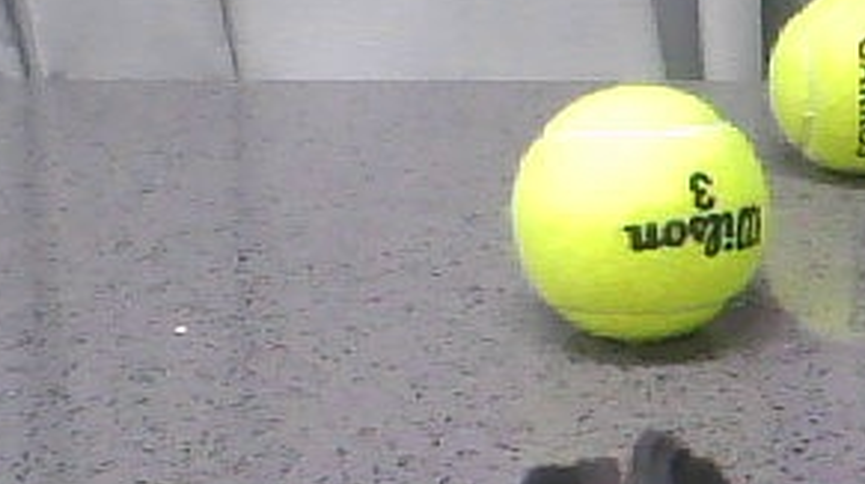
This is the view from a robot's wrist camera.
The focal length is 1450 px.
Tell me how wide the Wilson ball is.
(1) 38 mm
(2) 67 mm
2
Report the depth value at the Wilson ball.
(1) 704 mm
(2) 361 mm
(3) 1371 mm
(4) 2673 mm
2
